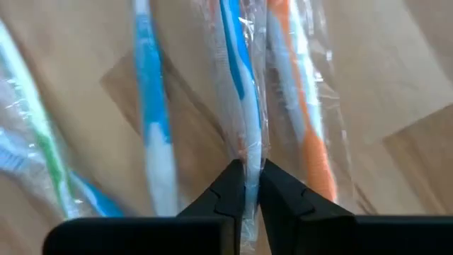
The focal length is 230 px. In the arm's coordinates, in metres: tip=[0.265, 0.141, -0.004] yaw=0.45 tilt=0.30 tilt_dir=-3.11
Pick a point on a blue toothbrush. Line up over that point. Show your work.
Blue toothbrush: pixel (239, 92)
Where the gripper would land: (255, 161)
Error right in the picture ≈ -0.007 m
Error up in the picture ≈ 0.034 m
Picture right, in the arm's axes = (cos(yaw), sin(yaw)) = (cos(0.45), sin(0.45)) = (0.900, 0.435)
Picture up, in the arm's axes = (-sin(yaw), cos(yaw)) = (-0.435, 0.900)
Move = error right × picture right + error up × picture up = -0.007 × (0.900, 0.435) + 0.034 × (-0.435, 0.900) = (-0.021, 0.028) m
Target = tip + move = (0.265, 0.141) + (-0.021, 0.028) = (0.244, 0.169) m
Length of the move = √((-0.021)² + 0.028²) = 0.035 m
Lined up before moving (within 0.02 m)? 0.035 ≥ 0.02, so no
